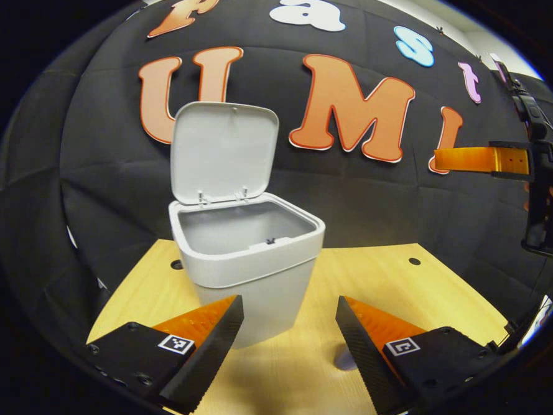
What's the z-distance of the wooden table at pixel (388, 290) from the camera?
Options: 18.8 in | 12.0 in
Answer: 18.8 in
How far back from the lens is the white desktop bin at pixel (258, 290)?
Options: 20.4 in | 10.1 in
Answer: 10.1 in
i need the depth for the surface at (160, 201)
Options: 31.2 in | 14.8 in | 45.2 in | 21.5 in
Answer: 21.5 in
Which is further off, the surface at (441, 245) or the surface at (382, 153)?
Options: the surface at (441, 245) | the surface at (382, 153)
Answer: the surface at (441, 245)
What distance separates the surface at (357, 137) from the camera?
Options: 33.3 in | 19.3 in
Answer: 19.3 in
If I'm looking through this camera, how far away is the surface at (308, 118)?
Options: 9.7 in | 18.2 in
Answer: 18.2 in
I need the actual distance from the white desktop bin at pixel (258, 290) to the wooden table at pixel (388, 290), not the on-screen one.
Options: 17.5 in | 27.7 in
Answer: 17.5 in
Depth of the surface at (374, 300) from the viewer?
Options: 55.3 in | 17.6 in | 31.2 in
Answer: 17.6 in
